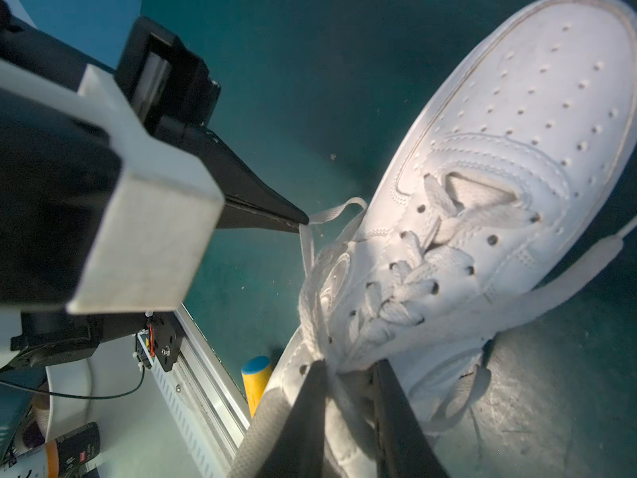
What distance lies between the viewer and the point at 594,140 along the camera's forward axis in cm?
8.0

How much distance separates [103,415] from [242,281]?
56.1 centimetres

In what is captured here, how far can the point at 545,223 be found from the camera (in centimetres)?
8.3

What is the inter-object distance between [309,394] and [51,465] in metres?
0.798

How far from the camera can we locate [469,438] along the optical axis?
0.165m

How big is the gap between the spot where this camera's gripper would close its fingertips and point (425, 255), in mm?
49

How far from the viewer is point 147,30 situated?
0.098 metres

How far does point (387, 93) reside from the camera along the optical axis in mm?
186

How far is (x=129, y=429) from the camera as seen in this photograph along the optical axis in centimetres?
53.6

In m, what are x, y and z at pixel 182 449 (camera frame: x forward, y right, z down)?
(0.410, -0.182, 0.267)

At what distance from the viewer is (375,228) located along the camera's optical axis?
121 mm

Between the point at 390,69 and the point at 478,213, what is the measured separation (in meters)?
0.142

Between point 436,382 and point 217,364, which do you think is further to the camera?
point 217,364

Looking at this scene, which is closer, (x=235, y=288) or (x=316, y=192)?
(x=316, y=192)

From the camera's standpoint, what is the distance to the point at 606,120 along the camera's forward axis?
0.258 feet

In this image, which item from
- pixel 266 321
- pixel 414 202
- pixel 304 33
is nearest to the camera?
pixel 414 202

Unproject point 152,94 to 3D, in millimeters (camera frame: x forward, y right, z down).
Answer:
(110, -65, -54)

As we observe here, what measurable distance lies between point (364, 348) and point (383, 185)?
76mm

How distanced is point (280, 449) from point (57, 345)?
41.6 centimetres

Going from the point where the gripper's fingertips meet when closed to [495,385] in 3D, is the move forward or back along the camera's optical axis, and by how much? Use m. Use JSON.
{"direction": "forward", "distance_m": 0.056}

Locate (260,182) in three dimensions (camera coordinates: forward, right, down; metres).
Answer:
(0.138, -0.028, -0.027)

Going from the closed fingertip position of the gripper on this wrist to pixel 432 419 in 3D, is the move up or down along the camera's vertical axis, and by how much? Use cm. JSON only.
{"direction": "down", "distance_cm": 2.4}

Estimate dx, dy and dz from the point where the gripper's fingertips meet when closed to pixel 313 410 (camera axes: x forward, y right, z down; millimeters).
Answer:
(-22, -10, -1)

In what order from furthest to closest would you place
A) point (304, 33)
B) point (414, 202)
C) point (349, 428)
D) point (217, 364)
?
point (217, 364), point (304, 33), point (414, 202), point (349, 428)

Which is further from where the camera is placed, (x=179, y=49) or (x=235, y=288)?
(x=235, y=288)

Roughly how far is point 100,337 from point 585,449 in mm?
490

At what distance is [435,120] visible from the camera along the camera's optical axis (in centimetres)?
11.6
